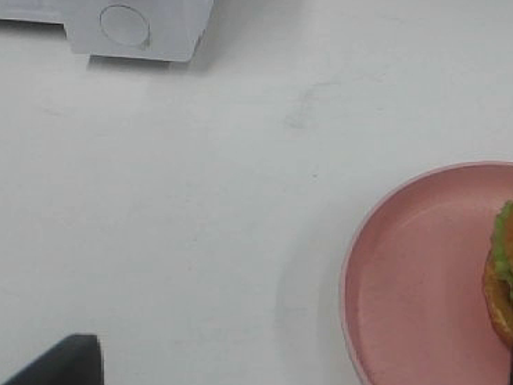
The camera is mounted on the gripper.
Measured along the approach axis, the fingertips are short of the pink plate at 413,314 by 24.0 centimetres.
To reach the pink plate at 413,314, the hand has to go right.
